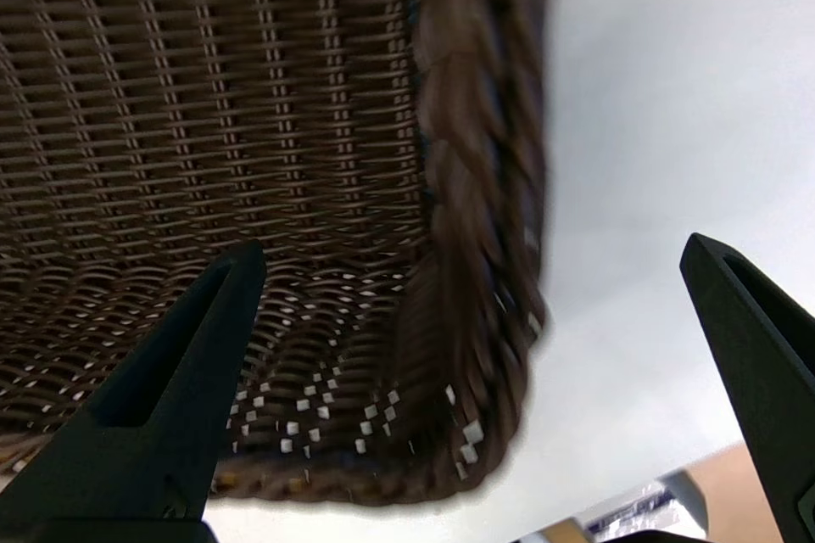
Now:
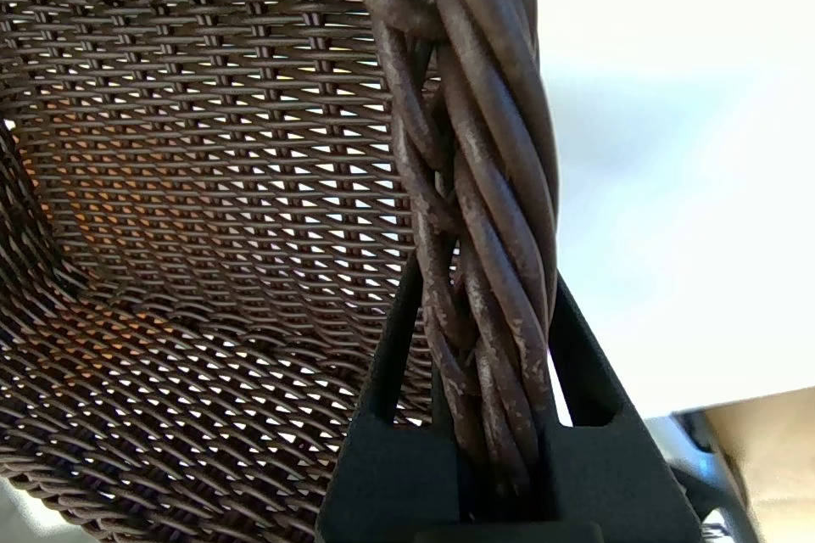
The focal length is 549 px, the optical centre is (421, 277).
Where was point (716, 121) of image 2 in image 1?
[606, 61]
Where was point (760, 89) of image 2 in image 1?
[658, 0]
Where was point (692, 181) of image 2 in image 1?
[592, 155]
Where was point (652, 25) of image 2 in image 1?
out of view
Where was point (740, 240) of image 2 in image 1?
[674, 223]
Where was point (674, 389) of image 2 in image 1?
[629, 437]
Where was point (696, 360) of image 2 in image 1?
[649, 393]
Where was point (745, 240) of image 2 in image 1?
[681, 222]
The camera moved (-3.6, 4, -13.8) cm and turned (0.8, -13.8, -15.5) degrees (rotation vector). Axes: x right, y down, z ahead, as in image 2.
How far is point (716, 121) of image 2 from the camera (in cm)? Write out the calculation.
Match in image 1: (606, 61)
Lens distortion: small
Corrected for the turn = (606, 61) rotated by (-0.8, 13.8, 15.5) degrees = (827, 125)
Shift in x = 827 - 716 = 111 px
Pixels from centre = 827 - 421 = 406 px
Depth = (focal length * move right - pixels from centre * move ahead) / shift = (549 * (-3.6) - 406 * (-13.8)) / 111 = (-1976.4 - (-5602.8)) / 111 = 3626.4 / 111 = 32.7 cm
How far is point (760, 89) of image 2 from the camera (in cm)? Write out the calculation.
Match in image 1: (658, 0)
Lens distortion: small
Corrected for the turn = (658, 0) rotated by (-0.8, 13.8, 15.5) degrees = (914, 68)
Shift in x = 914 - 760 = 154 px
Pixels from centre = 914 - 421 = 493 px
Depth = (focal length * move right - pixels from centre * move ahead) / shift = (549 * (-3.6) - 493 * (-13.8)) / 154 = (-1976.4 - (-6803.4)) / 154 = 4827 / 154 = 31.3 cm
